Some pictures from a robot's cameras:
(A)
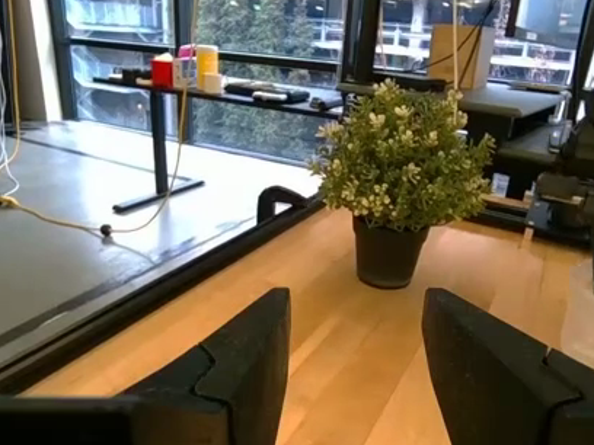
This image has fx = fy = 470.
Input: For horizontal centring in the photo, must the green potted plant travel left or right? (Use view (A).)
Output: left
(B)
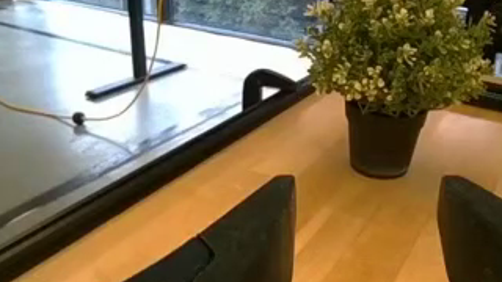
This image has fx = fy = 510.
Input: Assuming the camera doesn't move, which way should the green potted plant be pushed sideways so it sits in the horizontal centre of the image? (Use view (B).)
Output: left
